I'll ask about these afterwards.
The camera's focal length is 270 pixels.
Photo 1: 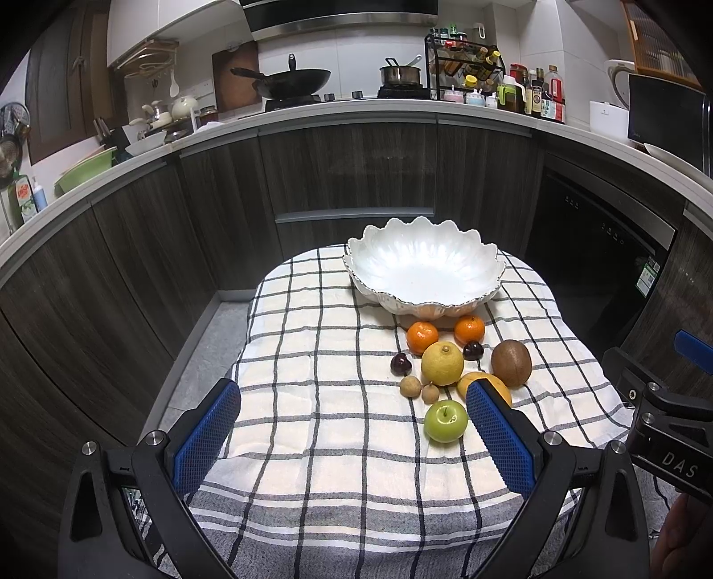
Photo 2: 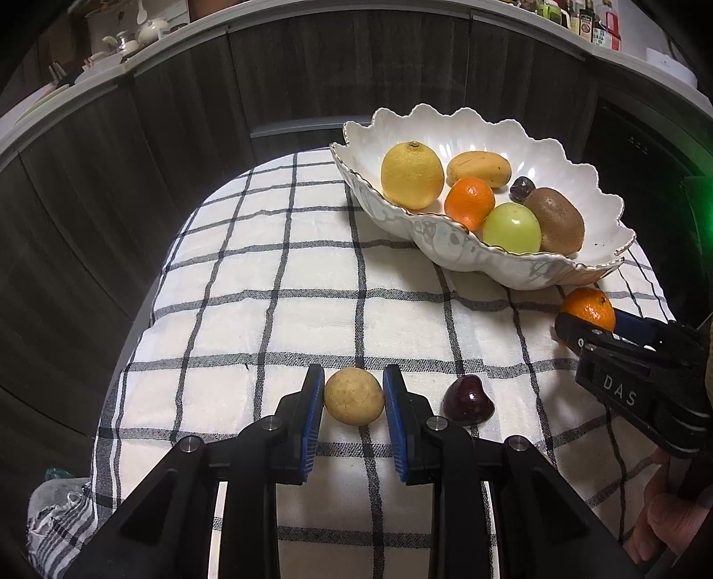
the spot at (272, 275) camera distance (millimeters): 206
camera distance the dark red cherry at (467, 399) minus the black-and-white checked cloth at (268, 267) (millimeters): -88
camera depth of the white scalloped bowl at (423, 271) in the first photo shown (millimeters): 529
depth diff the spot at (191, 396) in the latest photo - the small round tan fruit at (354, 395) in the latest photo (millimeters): 42
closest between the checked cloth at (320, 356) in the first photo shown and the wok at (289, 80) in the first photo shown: checked cloth
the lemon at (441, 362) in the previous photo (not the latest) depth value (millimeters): 303
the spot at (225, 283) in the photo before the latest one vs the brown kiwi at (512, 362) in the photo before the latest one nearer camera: brown kiwi at (512, 362) in the photo before the latest one
